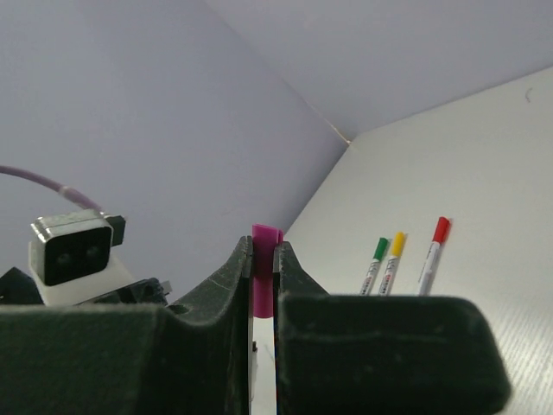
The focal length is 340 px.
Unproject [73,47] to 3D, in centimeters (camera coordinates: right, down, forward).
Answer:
(-45.6, -34.0, 72.8)

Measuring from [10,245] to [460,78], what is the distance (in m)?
0.926

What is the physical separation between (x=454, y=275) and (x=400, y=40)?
1.464 ft

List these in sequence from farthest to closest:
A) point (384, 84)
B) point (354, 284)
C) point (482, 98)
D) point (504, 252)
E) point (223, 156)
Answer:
point (223, 156), point (384, 84), point (482, 98), point (354, 284), point (504, 252)

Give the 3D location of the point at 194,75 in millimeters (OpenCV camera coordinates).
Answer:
(-217, -318, 832)

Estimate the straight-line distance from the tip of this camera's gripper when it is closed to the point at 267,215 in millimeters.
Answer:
751

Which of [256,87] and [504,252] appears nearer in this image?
[504,252]

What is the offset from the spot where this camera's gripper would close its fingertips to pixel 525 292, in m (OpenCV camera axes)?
(0.227, 0.064, 0.160)

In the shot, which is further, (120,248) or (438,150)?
(120,248)

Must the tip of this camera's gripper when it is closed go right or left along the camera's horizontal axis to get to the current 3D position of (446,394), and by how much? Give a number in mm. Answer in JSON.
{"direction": "right", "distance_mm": 17}

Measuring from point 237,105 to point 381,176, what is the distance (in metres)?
0.422

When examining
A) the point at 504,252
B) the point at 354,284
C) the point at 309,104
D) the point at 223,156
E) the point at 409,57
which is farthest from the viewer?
the point at 309,104

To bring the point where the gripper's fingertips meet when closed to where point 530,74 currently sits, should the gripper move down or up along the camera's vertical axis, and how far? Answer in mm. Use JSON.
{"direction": "up", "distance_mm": 218}

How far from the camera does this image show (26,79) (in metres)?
0.696

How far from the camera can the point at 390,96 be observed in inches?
29.36

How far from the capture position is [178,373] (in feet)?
0.149

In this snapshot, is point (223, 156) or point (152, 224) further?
point (223, 156)

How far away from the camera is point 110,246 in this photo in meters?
0.240

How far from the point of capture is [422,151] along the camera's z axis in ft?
2.033

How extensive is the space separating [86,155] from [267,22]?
50.4cm

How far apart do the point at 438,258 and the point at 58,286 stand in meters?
0.395

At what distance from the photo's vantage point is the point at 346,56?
72.7cm

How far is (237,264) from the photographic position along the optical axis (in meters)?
0.108

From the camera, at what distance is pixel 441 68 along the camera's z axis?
613 millimetres

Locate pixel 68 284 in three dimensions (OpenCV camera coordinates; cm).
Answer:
(-14.5, 5.4, 22.8)

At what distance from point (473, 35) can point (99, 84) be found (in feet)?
2.426

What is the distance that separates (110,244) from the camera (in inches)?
9.39
